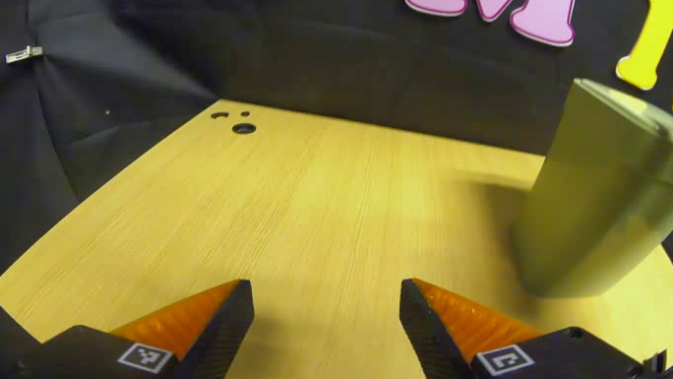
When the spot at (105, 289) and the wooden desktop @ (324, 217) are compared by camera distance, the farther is the wooden desktop @ (324, 217).
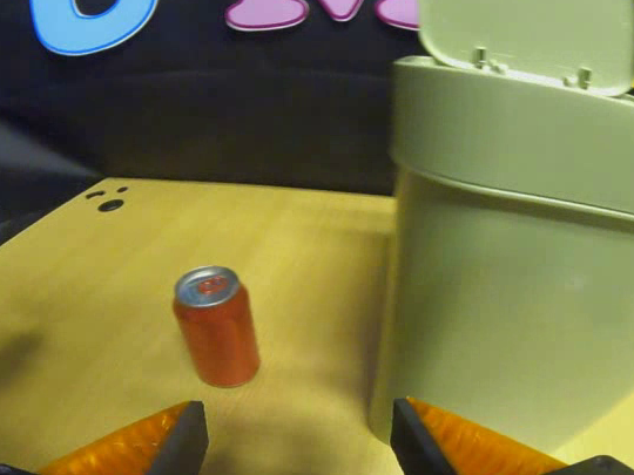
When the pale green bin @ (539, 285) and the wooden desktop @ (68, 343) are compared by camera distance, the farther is the wooden desktop.
